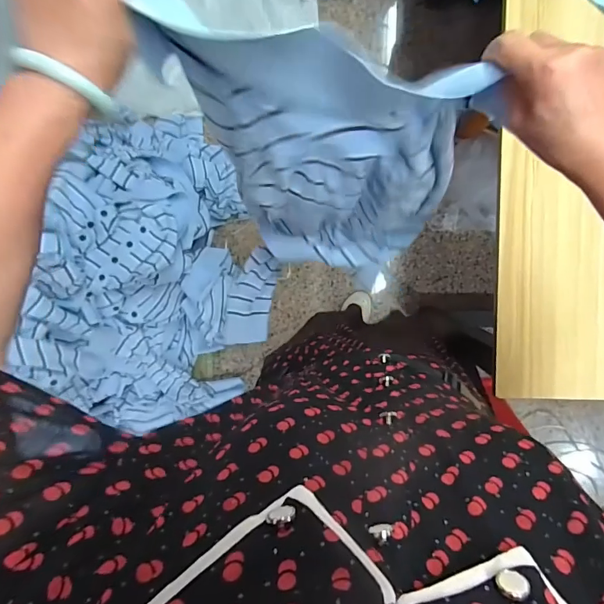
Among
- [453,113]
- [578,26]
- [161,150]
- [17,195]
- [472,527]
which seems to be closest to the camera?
[472,527]

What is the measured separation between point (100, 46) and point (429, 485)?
34.3cm

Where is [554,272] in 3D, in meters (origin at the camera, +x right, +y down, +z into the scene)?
(0.353, -0.042, 0.545)

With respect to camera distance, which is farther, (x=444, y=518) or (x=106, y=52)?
(x=106, y=52)

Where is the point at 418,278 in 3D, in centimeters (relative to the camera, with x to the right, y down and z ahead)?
(37.6, -7.8, 128.3)

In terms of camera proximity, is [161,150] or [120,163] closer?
[120,163]

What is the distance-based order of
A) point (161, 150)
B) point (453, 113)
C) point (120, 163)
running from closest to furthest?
point (453, 113)
point (120, 163)
point (161, 150)

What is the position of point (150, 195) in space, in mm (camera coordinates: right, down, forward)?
(-382, -277, 1098)

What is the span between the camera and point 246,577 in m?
0.163

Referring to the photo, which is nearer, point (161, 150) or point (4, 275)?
point (4, 275)

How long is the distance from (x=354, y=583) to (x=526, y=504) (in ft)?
0.348

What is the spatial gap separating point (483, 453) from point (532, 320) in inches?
15.34

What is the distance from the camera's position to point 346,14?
4.073 ft

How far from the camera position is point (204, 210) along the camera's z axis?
124.7cm

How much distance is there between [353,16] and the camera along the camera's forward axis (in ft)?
4.082

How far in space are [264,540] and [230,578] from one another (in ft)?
0.059

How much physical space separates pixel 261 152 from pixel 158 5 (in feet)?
0.554

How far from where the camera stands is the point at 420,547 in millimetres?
185

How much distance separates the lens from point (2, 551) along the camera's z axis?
17.7 cm

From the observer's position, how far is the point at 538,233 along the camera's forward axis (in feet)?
1.793

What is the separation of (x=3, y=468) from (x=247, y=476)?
0.110 meters

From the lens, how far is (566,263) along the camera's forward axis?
54.1 centimetres

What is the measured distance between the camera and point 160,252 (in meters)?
1.032
